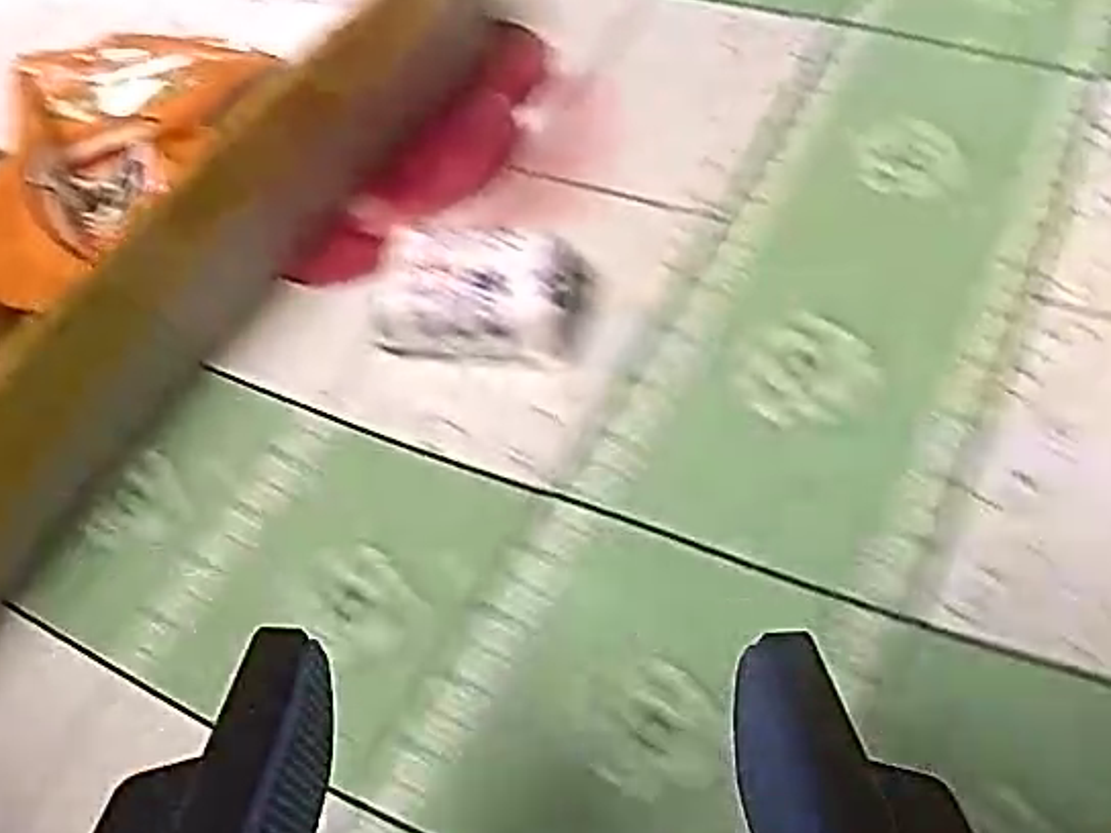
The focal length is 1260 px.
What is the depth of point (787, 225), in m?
0.231
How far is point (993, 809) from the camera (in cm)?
15.3
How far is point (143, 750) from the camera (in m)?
0.180
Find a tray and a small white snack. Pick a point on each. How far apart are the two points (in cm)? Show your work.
Tray: pixel (166, 262), depth ≈ 20.9 cm
Small white snack: pixel (482, 292), depth ≈ 21.4 cm
Offset in the image plane ≈ 5.4 cm
Depth offset = 21.4 − 20.9 = 0.5 cm
Distance = √(offset in the image plane² + depth offset²) = √(5.4² + 0.5²) = 5.4 cm
